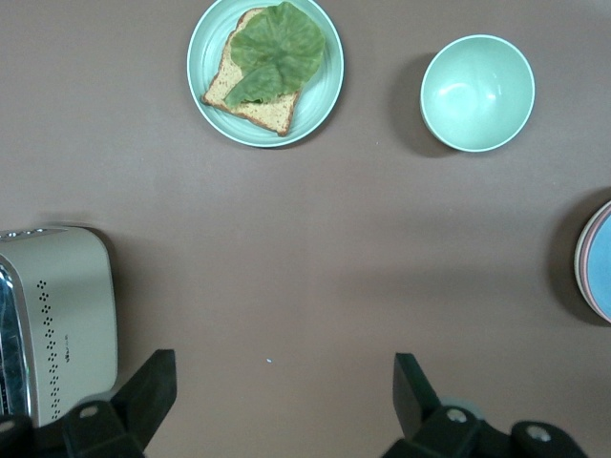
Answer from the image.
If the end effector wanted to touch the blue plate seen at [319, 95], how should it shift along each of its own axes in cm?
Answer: right 2.4 centimeters / up 21.2 centimeters / forward 33.5 centimeters
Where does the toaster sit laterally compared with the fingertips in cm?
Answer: left 26.1 centimeters
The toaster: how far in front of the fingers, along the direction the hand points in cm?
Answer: about 23.0 centimeters
